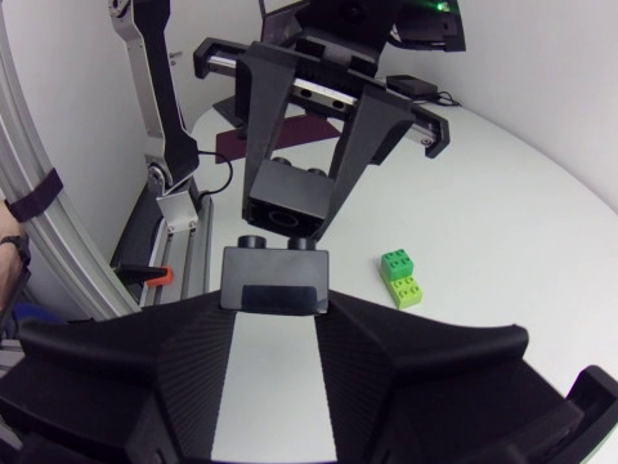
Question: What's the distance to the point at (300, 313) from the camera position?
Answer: About 8.9 cm

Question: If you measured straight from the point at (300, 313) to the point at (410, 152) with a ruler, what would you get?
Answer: About 65.2 cm

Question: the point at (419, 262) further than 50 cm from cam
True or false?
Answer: False

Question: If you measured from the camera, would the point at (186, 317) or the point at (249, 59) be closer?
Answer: The point at (186, 317)

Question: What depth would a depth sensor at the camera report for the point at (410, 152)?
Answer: About 65.4 cm

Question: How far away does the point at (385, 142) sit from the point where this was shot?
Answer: About 15.5 cm

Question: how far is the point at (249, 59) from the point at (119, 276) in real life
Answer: About 34.6 cm

